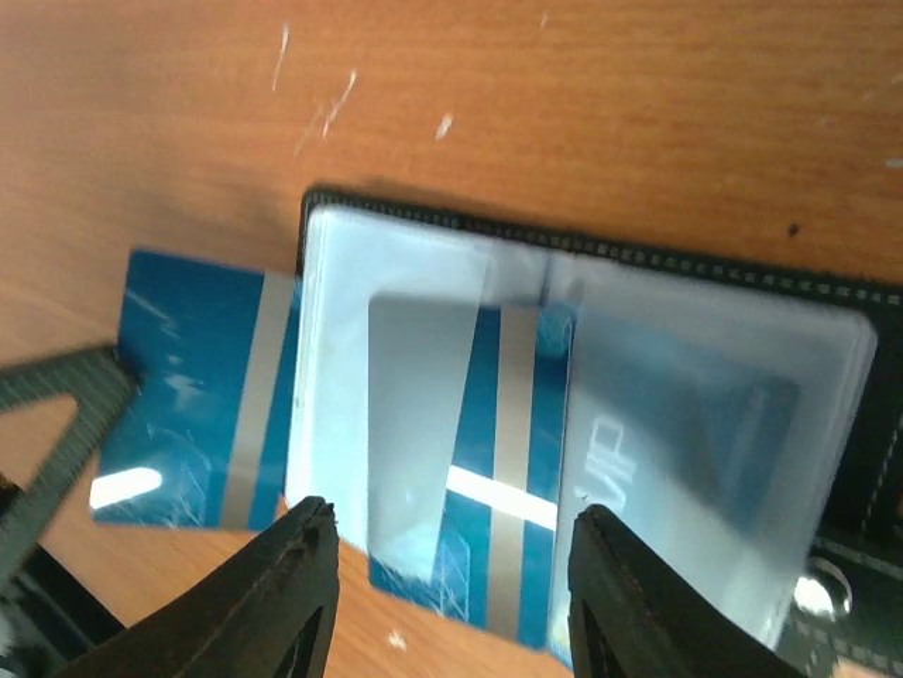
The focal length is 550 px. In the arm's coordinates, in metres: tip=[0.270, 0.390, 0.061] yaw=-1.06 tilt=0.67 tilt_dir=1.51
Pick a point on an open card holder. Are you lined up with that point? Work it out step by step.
Open card holder: pixel (706, 264)
Where the gripper would land if lowered straight down: (552, 459)
Gap right in the picture: about 0.029 m
Gap up in the picture: about 0.043 m
Picture right, in the arm's axes = (cos(yaw), sin(yaw)) = (cos(-1.06), sin(-1.06)) = (0.489, -0.872)
Picture up, in the arm's axes = (-sin(yaw), cos(yaw)) = (0.872, 0.489)
Move = gap right * picture right + gap up * picture up = 0.029 * (0.489, -0.872) + 0.043 * (0.872, 0.489) = (0.052, -0.004) m
New position = tip + move = (0.270, 0.390) + (0.052, -0.004) = (0.322, 0.386) m
Length of the move = sqrt(0.052^2 + (-0.004)^2) = 0.052 m
Lined up (within 0.02 m)? 0.052 >= 0.02, so no
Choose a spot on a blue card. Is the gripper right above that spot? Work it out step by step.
Blue card: pixel (473, 572)
Where the gripper would land if lowered straight down: (552, 459)
Gap right in the picture: about -0.022 m
Gap up in the picture: about -0.035 m
Picture right, in the arm's axes = (cos(yaw), sin(yaw)) = (cos(-1.06), sin(-1.06)) = (0.489, -0.872)
Picture up, in the arm's axes = (-sin(yaw), cos(yaw)) = (0.872, 0.489)
Move = gap right * picture right + gap up * picture up = -0.022 * (0.489, -0.872) + (-0.035) * (0.872, 0.489) = (-0.041, 0.002) m
New position = tip + move = (0.270, 0.390) + (-0.041, 0.002) = (0.229, 0.392) m
Length of the move = sqrt((-0.041)^2 + 0.002^2) = 0.041 m
Lined up (within 0.02 m)? 0.041 >= 0.02, so no
